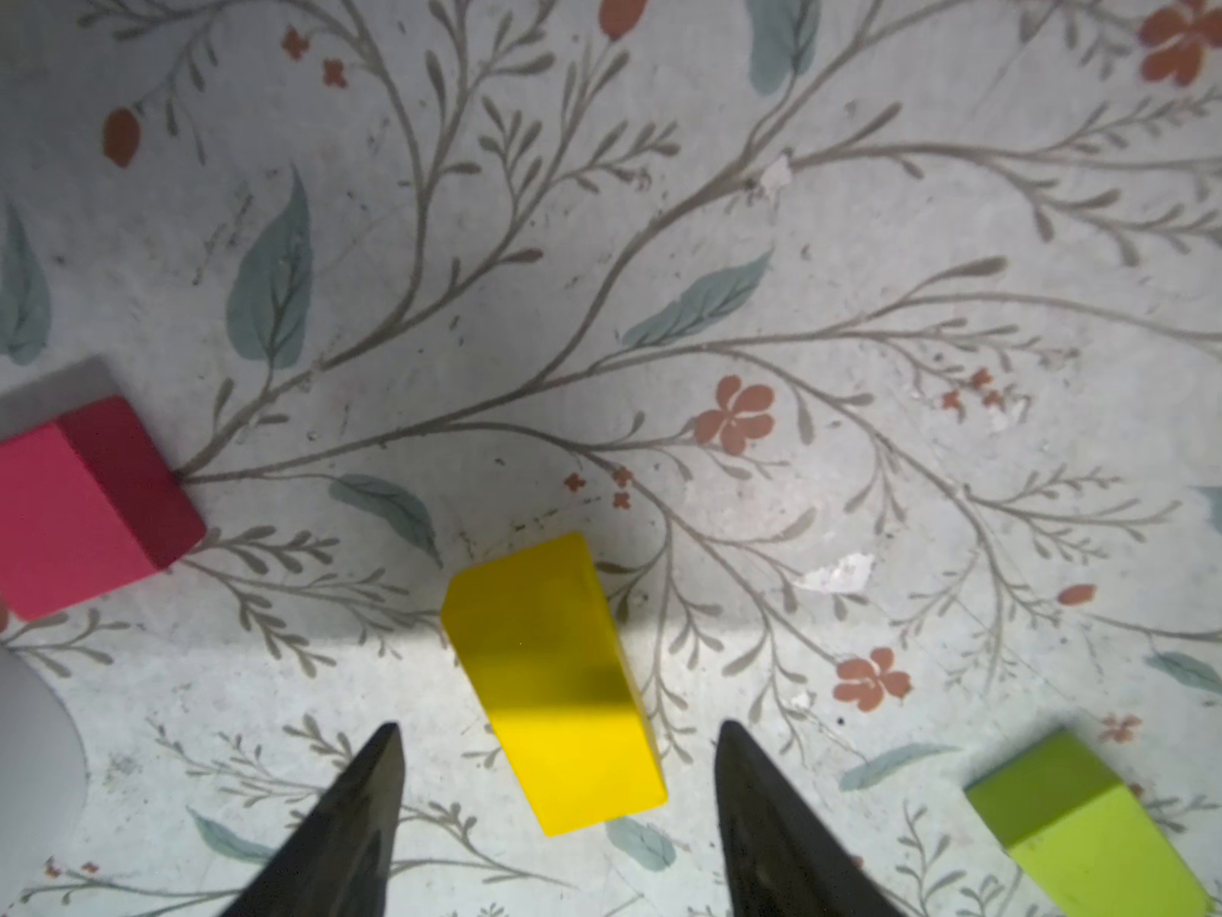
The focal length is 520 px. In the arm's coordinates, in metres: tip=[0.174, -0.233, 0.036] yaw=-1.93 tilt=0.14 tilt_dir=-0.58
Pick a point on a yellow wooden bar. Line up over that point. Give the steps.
Yellow wooden bar: at (553, 682)
Spot straight below the gripper: (553, 739)
Gap right in the image ≈ 0.000 m
Gap up in the image ≈ 0.013 m
Image right, in the arm's axes = (cos(yaw), sin(yaw)) = (cos(-1.93), sin(-1.93)) = (-0.352, -0.936)
Image up, in the arm's axes = (-sin(yaw), cos(yaw)) = (0.936, -0.352)
Move = gap right × image right + gap up × image up = 0.000 × (-0.352, -0.936) + 0.013 × (0.936, -0.352) = (0.012, -0.005) m
New position = tip + move = (0.174, -0.233) + (0.012, -0.005) = (0.186, -0.238) m
Distance to move = √(0.012² + (-0.005)²) = 0.013 m
Lined up before the move (within 0.02 m)? 0.013 < 0.02, so yes
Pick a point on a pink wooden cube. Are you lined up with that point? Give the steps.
Pink wooden cube: at (53, 516)
Spot straight below the gripper: (553, 739)
Gap right in the image ≈ -0.086 m
Gap up in the image ≈ 0.041 m
Image right, in the arm's axes = (cos(yaw), sin(yaw)) = (cos(-1.93), sin(-1.93)) = (-0.352, -0.936)
Image up, in the arm's axes = (-sin(yaw), cos(yaw)) = (0.936, -0.352)
Move = gap right × image right + gap up × image up = -0.086 × (-0.352, -0.936) + 0.041 × (0.936, -0.352) = (0.069, 0.066) m
New position = tip + move = (0.174, -0.233) + (0.069, 0.066) = (0.243, -0.167) m
Distance to move = √(0.069² + 0.066²) = 0.095 m
Lined up (within 0.02 m)? 0.095 ≥ 0.02, so no
